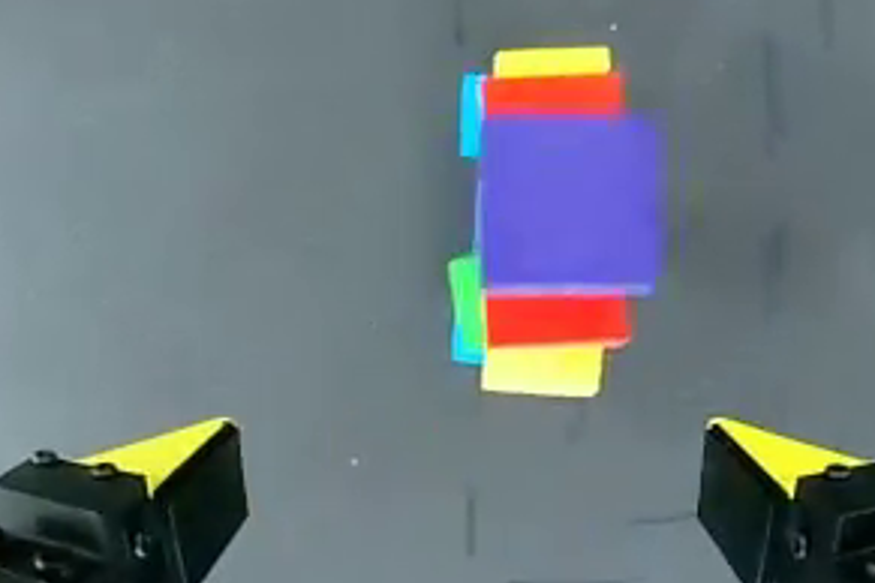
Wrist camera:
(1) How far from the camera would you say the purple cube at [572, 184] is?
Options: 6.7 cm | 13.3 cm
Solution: 13.3 cm
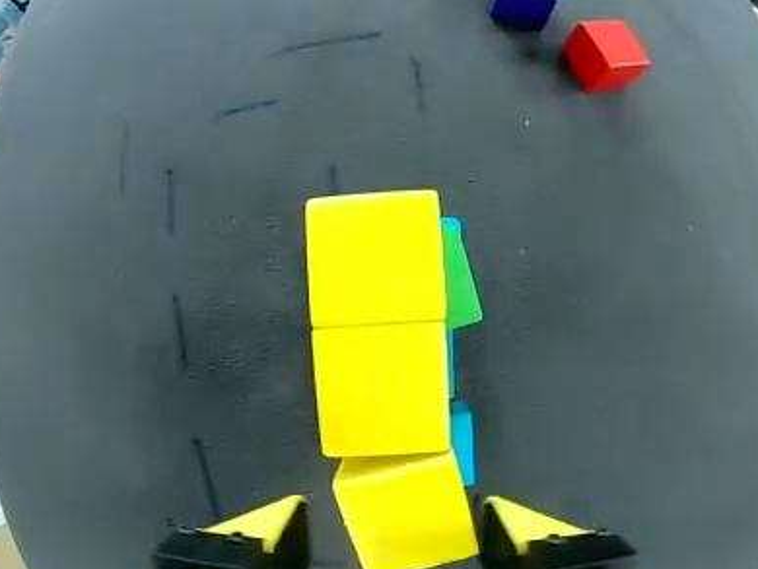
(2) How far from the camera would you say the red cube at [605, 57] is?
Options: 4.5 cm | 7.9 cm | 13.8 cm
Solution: 13.8 cm
